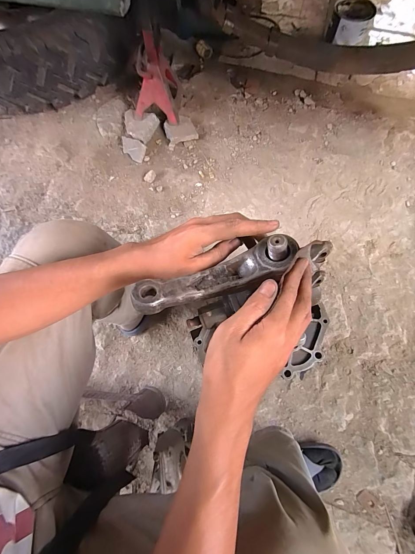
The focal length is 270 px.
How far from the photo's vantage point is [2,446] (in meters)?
0.334

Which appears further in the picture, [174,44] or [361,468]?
[174,44]

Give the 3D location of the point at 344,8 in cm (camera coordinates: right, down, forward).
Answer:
(51.6, -100.4, 99.9)

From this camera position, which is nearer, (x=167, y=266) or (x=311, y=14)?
(x=167, y=266)

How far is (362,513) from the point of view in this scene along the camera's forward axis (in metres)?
0.613

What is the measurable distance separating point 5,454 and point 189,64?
1335 mm

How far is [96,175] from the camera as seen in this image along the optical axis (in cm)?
99.3

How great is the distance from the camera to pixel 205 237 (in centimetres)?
27.8

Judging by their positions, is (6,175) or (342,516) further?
(6,175)

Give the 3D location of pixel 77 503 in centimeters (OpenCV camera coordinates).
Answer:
(-16.5, 28.9, 34.4)

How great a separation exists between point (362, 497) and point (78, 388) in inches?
28.19

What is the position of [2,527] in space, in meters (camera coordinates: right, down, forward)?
(-0.195, 0.240, 0.261)

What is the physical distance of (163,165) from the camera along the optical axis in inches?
39.03

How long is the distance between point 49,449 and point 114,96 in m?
1.196

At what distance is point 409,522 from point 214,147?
1206 millimetres

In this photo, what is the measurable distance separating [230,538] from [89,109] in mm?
1324

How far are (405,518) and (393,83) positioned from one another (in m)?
1.414

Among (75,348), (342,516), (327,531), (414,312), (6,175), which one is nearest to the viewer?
(327,531)

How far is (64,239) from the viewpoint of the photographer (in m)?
0.354

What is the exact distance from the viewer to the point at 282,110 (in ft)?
3.323

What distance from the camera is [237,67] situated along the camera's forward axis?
1092mm

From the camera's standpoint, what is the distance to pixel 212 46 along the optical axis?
1121 millimetres

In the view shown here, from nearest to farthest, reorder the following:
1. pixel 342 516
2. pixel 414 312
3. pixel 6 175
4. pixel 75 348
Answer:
pixel 75 348
pixel 342 516
pixel 414 312
pixel 6 175
